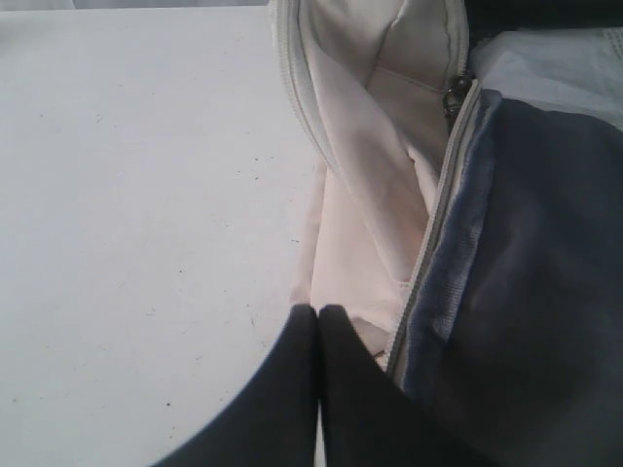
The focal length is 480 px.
depth from camera for the point at 29,304
In metres, please. A rough figure will do.
Answer:
~0.29 metres.
Kindly provide the distance between the point at 91,399 and the point at 29,304. In metres, please. A rough figure will do.
Answer:
~0.09 metres.
Depth reading at the point at 536,182? In metres, please. A rough figure will do.
Answer:
~0.17 metres.
